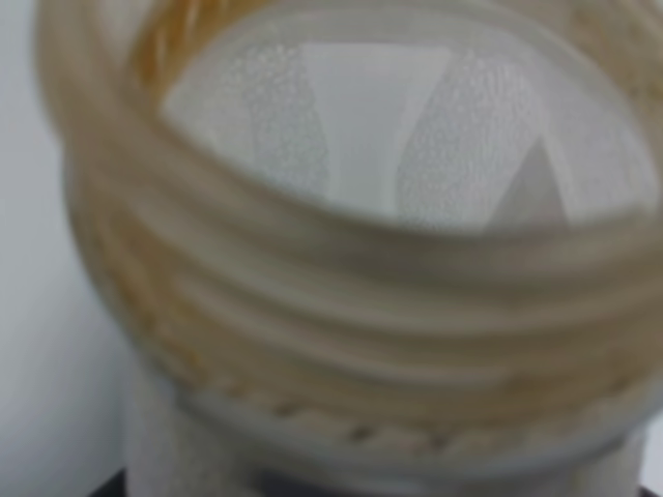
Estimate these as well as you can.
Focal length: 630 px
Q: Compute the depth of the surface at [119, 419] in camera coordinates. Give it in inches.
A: 8.2
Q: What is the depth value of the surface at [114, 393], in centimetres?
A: 21.2
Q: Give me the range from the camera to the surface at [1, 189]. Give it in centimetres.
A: 25.9
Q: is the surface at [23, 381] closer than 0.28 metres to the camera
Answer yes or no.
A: Yes
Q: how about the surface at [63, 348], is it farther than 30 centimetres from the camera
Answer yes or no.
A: No
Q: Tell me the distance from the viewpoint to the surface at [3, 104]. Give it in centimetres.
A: 28.6
